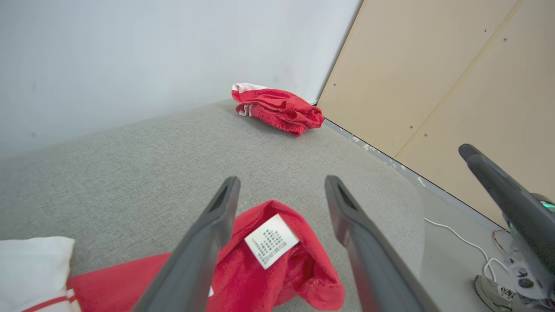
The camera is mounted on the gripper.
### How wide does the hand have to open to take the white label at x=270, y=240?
Somewhere near 2.9 centimeters.

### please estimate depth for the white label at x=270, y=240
Approximately 14.2 centimeters.

